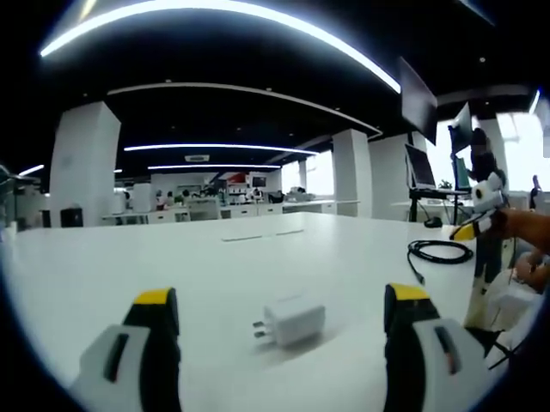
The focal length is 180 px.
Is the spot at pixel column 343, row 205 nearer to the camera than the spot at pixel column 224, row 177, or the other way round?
the spot at pixel column 343, row 205
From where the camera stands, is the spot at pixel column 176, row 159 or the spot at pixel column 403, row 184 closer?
the spot at pixel column 403, row 184
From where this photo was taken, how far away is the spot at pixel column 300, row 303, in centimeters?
approx. 14 cm
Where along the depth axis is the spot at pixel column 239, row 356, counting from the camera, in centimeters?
approx. 11 cm
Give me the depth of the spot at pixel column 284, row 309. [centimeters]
approx. 13 cm
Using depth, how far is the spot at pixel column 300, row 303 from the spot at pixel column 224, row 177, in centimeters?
approx. 656 cm
